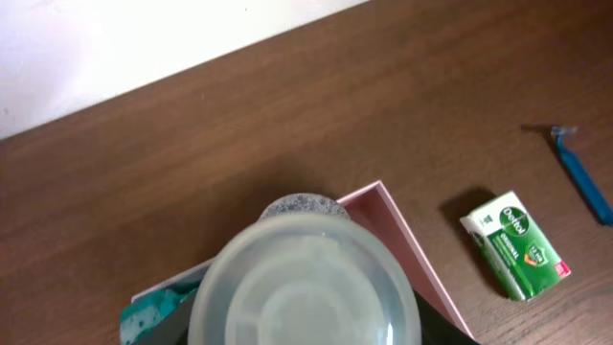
Input: Tell me if the spot at pixel (x=74, y=256) is beyond 9 in from the camera.
A) No
B) Yes
Output: B
Input: What's the as-the-crow-flies distance from the spot at pixel (x=74, y=256) to the spot at pixel (x=451, y=119)?
A) 58.8 in
B) 31.4 in
C) 16.8 in
Output: C
Input: Which object, the spot at pixel (x=387, y=76) or the spot at pixel (x=271, y=261), has more distance to the camera?
A) the spot at pixel (x=271, y=261)
B) the spot at pixel (x=387, y=76)
Output: B
Input: How far is the spot at pixel (x=451, y=119) from me, looking through this camera?
A) 14.2 in
B) 8.3 in
Output: A
Input: Which is the far one, the spot at pixel (x=519, y=306) or the spot at pixel (x=244, y=277)?
A) the spot at pixel (x=244, y=277)
B) the spot at pixel (x=519, y=306)
Output: B
Input: How far off is the spot at pixel (x=261, y=328) from whoever took this picture?
A) 2.8 in
B) 1.5 in
Output: A
